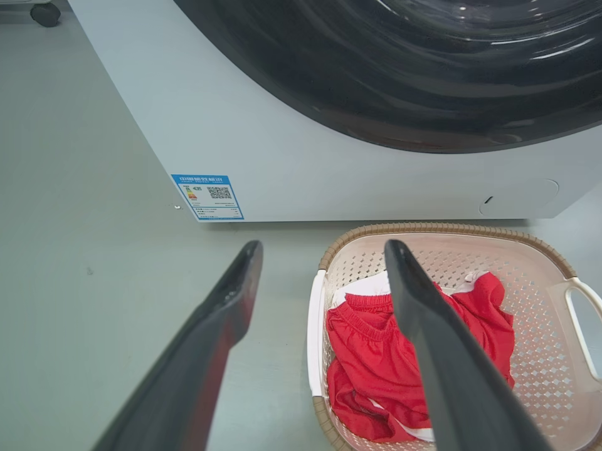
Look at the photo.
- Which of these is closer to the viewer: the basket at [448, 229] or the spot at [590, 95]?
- The spot at [590, 95]
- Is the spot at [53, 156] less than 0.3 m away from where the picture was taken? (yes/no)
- No
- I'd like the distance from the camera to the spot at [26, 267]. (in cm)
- 47.6 cm
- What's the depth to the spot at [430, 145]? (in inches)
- 11.2 in
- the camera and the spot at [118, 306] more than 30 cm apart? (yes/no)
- Yes
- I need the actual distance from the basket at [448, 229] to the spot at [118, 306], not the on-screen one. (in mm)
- 460 mm
